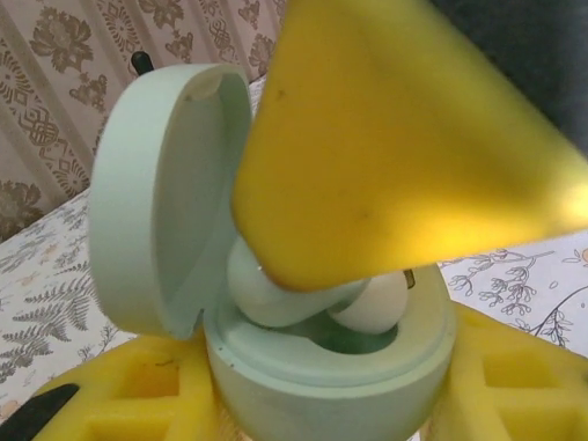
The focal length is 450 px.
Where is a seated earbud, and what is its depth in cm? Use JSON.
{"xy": [369, 306], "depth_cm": 6.5}
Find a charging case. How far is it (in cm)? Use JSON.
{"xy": [313, 381], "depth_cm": 5.5}
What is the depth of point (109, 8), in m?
0.54
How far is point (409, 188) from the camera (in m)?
0.04
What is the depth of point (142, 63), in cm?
38.9
